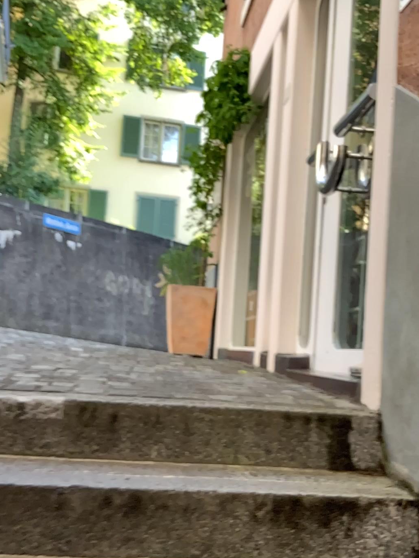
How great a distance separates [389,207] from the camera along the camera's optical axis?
1945 mm

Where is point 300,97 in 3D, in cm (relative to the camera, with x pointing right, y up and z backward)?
(53, 105, -387)

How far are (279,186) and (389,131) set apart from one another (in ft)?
6.65

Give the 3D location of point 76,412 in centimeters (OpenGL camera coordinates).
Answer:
(-37, -37, -182)

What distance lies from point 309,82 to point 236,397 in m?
2.30

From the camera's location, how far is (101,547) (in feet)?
4.88

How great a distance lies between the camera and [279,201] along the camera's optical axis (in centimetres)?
398

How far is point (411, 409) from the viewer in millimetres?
1688

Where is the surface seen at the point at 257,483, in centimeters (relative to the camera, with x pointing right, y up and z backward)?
(12, -50, -160)

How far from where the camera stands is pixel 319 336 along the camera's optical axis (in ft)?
9.97

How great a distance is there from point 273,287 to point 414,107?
2033mm

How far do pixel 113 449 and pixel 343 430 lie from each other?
0.66 m

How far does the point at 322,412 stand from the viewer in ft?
6.16

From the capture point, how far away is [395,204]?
1908 mm

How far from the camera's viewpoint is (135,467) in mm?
1642

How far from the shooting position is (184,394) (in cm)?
210
